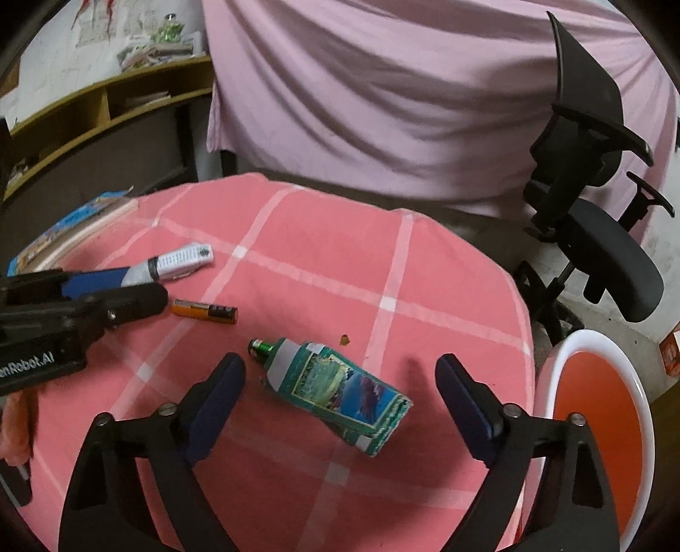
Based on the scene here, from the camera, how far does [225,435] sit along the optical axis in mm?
92

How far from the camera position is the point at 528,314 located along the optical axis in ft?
0.580

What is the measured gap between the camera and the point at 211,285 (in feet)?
0.502

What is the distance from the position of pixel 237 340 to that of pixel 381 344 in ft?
0.255

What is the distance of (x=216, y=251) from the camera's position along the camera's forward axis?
171mm

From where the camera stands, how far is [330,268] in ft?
0.558

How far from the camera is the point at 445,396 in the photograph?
96 mm

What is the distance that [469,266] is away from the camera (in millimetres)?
185

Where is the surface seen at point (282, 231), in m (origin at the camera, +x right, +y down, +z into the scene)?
(-0.040, -0.038, 0.186)

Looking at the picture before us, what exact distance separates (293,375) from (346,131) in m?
0.836

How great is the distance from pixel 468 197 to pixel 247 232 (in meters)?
0.820

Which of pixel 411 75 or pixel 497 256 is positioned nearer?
pixel 411 75

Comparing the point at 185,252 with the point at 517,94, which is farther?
the point at 517,94

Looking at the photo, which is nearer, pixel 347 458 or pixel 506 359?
pixel 347 458

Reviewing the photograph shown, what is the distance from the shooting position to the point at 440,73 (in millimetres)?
528

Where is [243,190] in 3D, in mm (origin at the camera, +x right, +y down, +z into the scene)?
(-85, -85, 217)

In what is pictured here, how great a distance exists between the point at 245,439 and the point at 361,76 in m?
0.877

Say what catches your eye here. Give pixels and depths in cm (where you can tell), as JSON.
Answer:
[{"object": "green-capped battery", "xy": [261, 348], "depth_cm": 12.0}, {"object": "white-rimmed orange bin", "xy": [596, 408]}, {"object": "green printed packet", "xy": [341, 390], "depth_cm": 10.0}, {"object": "pink checked tabletop", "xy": [341, 254], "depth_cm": 17.7}]
